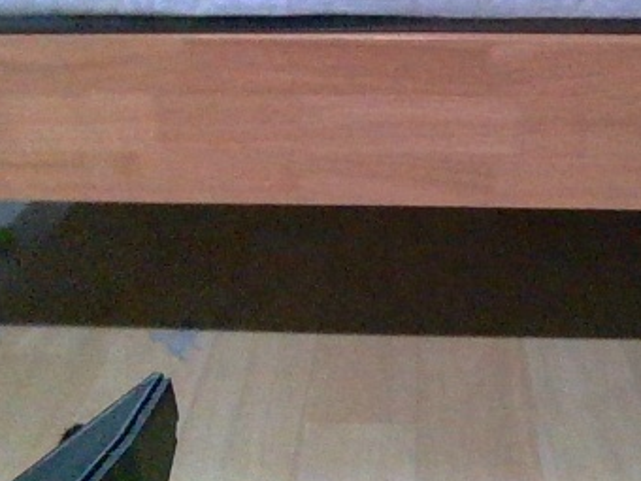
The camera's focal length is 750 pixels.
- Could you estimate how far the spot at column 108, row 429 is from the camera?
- ~4 inches
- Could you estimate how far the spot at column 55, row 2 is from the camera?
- ~28 inches
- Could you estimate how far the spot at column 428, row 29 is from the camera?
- ~26 inches
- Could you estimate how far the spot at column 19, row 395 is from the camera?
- ~36 inches
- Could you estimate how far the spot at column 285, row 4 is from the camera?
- ~27 inches
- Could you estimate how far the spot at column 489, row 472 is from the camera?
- ~30 inches
